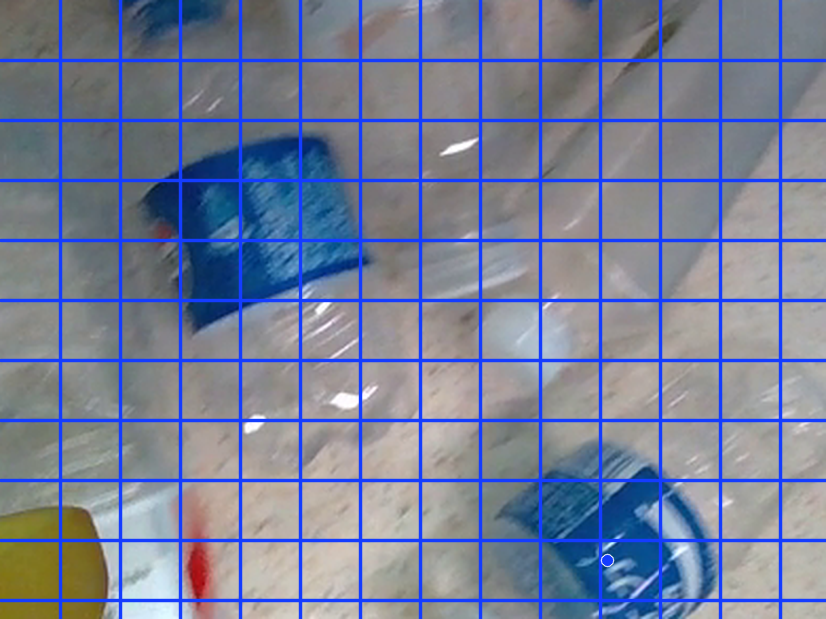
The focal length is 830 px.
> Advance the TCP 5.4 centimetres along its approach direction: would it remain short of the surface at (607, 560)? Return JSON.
{"answer": true}
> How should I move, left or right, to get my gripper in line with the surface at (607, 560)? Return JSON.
{"answer": "right"}
